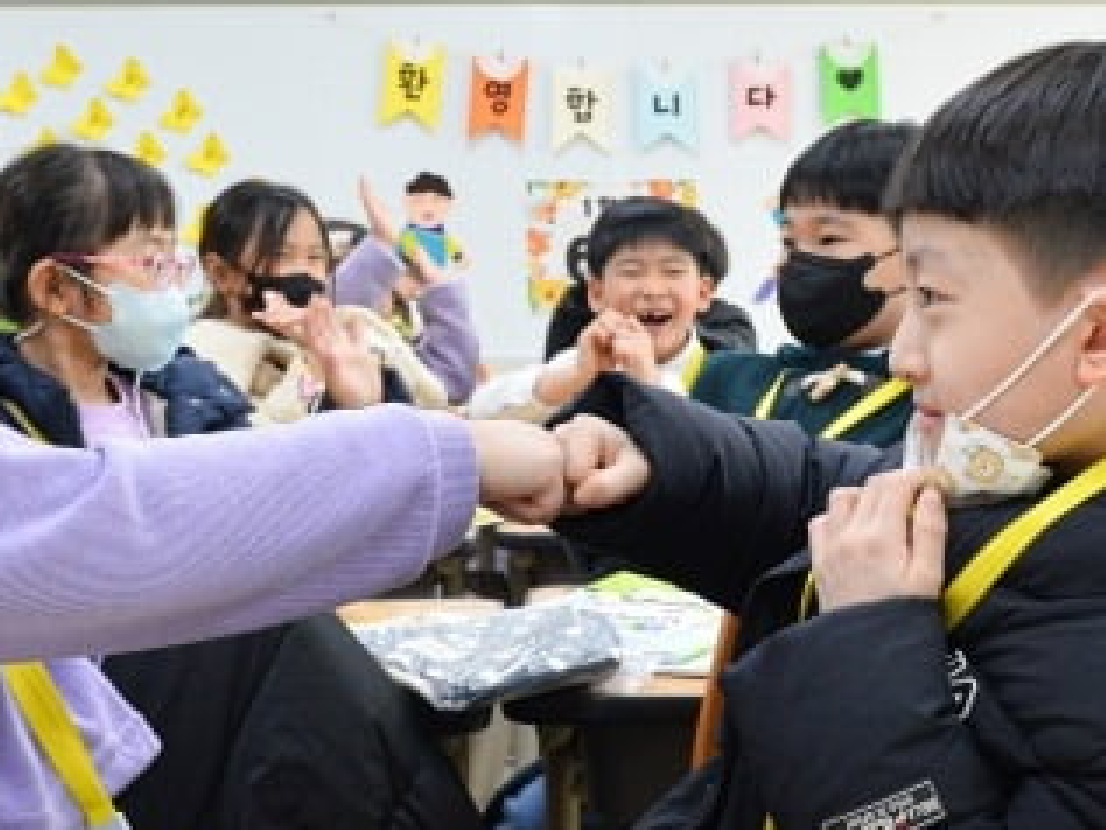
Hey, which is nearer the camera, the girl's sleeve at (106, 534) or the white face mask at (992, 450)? the girl's sleeve
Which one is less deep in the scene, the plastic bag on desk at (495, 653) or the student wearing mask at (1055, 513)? the student wearing mask
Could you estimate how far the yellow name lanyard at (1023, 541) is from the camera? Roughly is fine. 1.2 m
